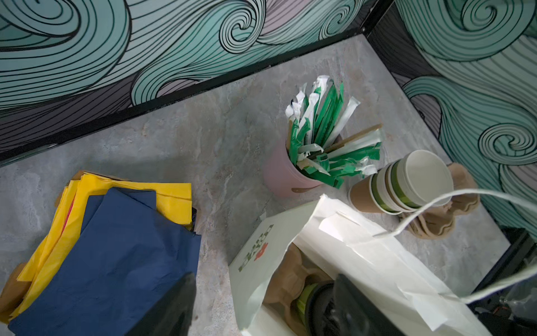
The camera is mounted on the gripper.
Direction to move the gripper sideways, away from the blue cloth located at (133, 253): right.
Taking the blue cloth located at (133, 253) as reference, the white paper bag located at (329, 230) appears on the right side in the photo.
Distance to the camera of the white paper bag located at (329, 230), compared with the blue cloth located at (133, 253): closer.
